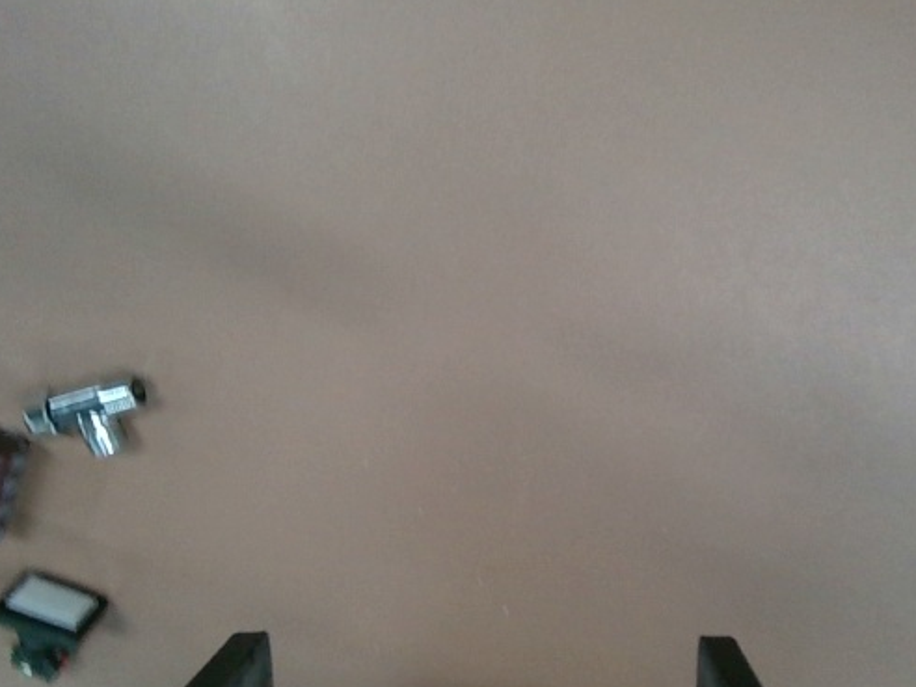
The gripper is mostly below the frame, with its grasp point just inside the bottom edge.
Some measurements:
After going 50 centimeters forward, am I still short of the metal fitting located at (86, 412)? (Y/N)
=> N
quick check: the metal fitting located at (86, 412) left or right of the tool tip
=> left
